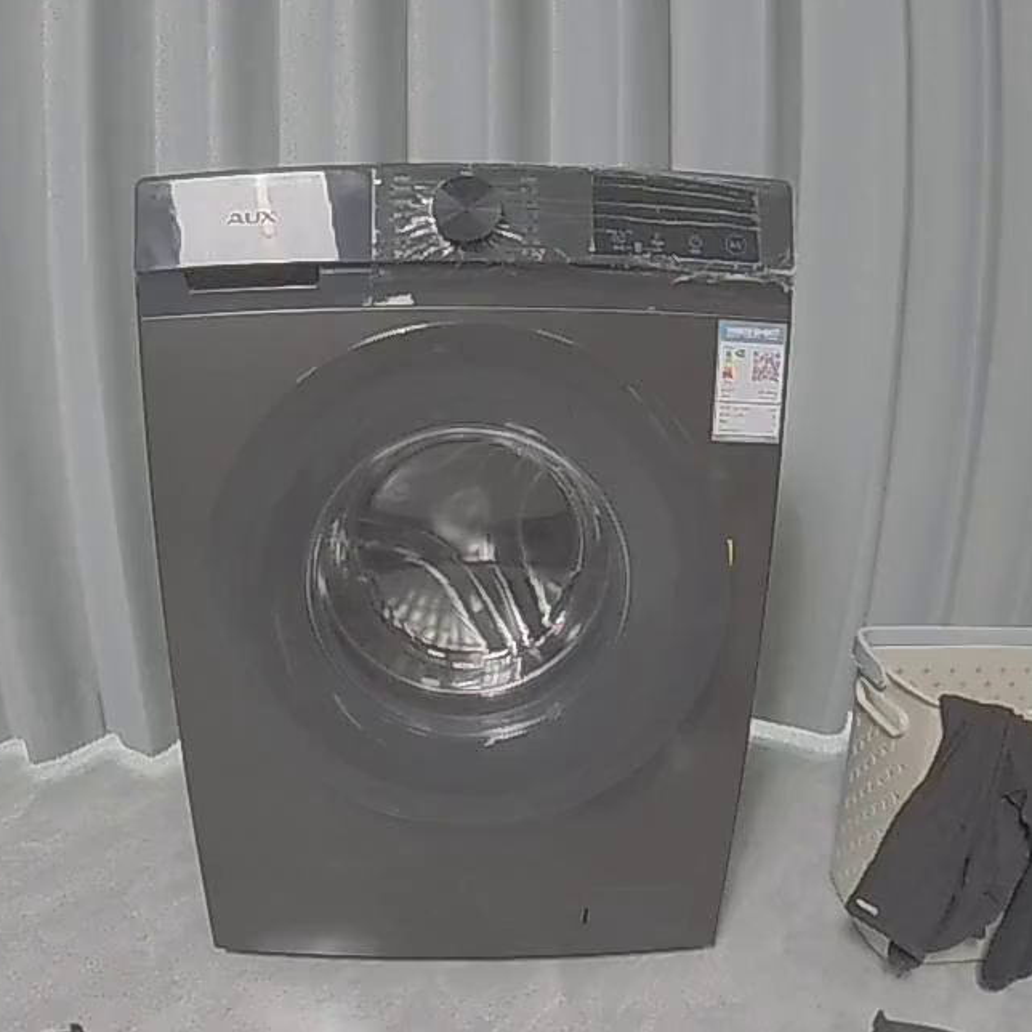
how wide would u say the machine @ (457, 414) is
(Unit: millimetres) 587 mm.
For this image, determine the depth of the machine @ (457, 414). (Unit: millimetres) 725 mm.
